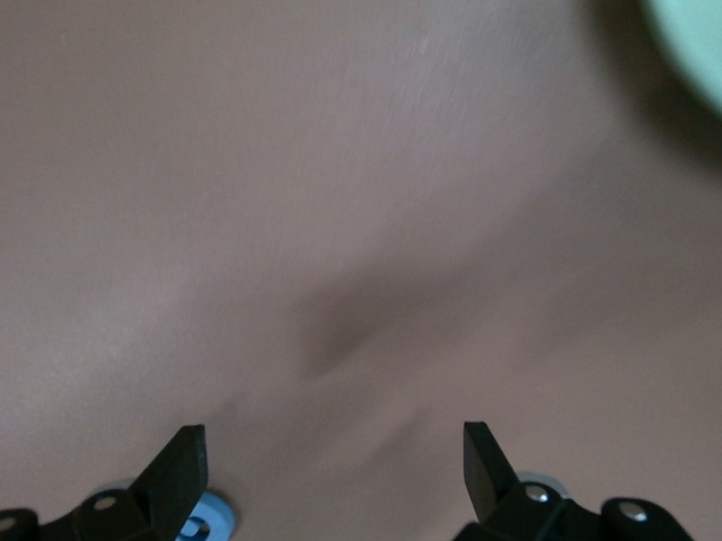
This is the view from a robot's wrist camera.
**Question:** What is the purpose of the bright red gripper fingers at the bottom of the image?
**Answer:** The gripper fingers are black, not red.

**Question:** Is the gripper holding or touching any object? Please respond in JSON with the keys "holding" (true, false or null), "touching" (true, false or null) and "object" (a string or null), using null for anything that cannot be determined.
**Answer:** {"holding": false, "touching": null, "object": null}

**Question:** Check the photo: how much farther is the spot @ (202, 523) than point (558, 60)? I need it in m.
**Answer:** 0.028 meters

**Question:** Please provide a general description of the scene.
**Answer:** The photograph shows a mostly bare, smooth surface of a pinkish-grey colour, with soft shadows across it. Two black gripper fingers enter from the bottom edge, and a small blue object is partly visible beside the left one. The curved edge of a pale mint-green object appears in the upper right corner.

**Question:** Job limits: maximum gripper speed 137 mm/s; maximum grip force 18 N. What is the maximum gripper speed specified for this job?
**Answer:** 137 mm/s

